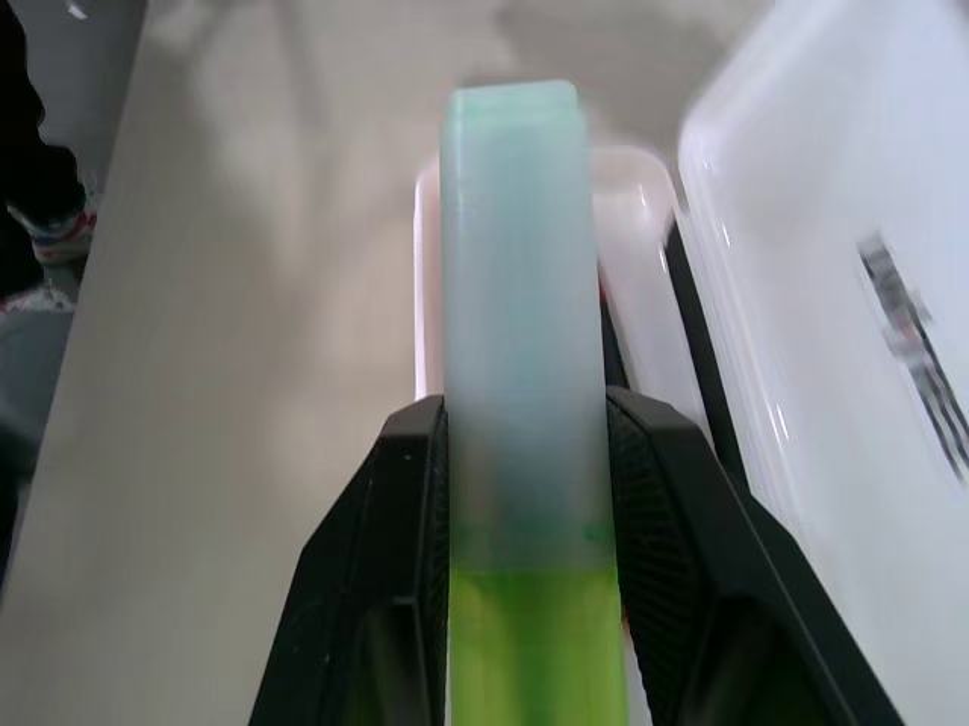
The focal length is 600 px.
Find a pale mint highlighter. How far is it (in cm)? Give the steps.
Pixel: (518, 348)
Edges: (447, 410), (605, 402)
Size in pixels = √((605 - 447)² + (410 - 402)²) = 158 px
True size ≈ 2.4 cm
Depth = focal length · true size / size in pixels = 600 · 2.4 / 158 = 9.1 cm
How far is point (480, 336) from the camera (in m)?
0.09
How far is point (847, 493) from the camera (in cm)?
16.9
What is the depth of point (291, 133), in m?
0.26
